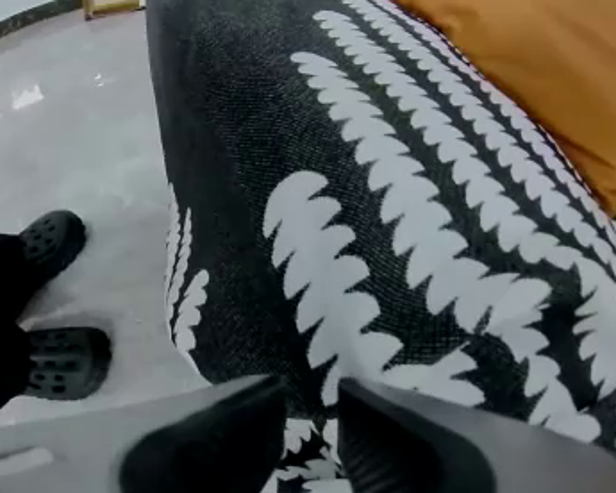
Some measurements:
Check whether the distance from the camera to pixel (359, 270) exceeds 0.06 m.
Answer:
Yes.
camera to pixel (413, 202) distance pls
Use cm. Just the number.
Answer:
14.2
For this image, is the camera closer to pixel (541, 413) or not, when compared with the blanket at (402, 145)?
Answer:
Yes.
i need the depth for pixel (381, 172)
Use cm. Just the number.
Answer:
14.8
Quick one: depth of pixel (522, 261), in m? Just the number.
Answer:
0.131
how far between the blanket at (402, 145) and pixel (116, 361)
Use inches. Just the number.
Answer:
20.6
